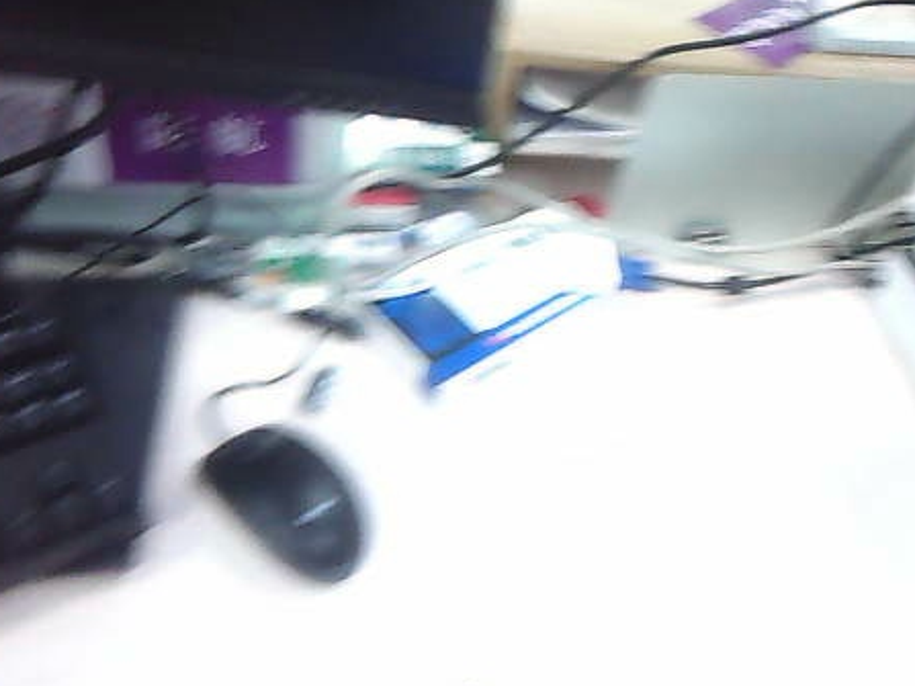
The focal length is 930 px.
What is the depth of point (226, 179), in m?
0.587
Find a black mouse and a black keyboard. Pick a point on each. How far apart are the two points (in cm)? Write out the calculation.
Black mouse: at (295, 498), depth ≈ 50.1 cm
Black keyboard: at (31, 404), depth ≈ 48.6 cm
Difference across the image ≈ 14.2 cm
Depth difference = 50.1 − 48.6 = 1.5 cm
Distance = √(difference across the image² + depth difference²) = √(14.2² + 1.5²) = 14.3 cm
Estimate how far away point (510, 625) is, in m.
0.516
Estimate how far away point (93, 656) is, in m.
0.458
